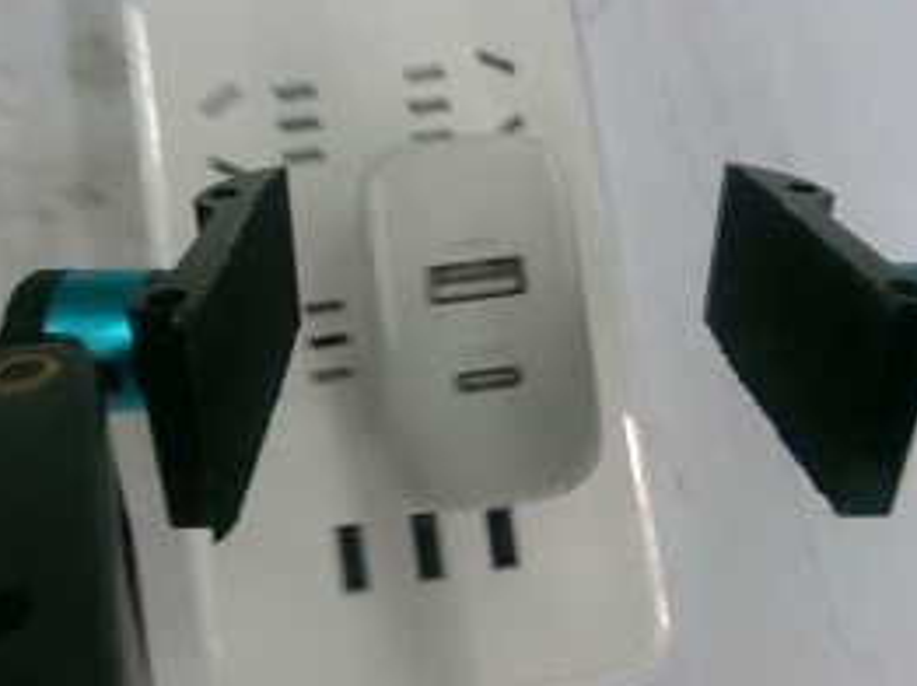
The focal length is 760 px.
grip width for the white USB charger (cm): 3.8
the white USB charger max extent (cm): 6.6
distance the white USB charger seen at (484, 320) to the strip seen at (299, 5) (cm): 6.9
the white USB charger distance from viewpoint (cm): 13.8
